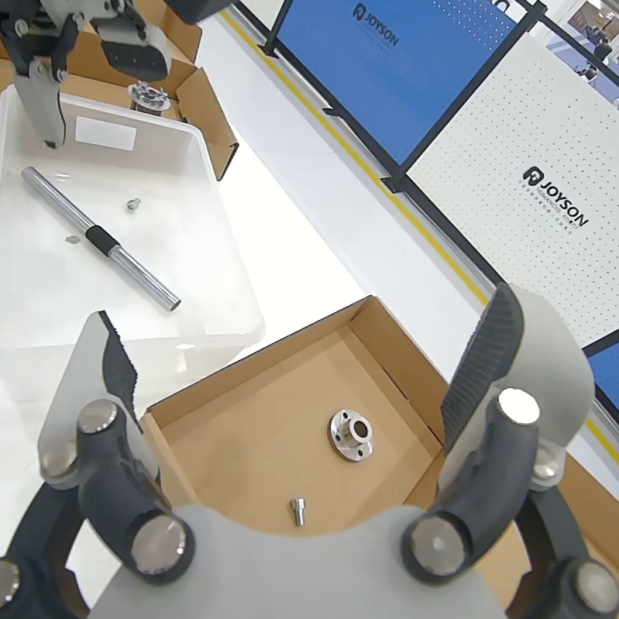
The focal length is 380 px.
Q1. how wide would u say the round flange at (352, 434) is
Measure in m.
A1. 0.046 meters

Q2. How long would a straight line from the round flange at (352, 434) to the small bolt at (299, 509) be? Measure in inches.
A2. 3.4 inches

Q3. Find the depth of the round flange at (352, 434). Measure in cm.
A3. 37.2 centimeters

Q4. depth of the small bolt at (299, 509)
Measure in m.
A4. 0.313 meters

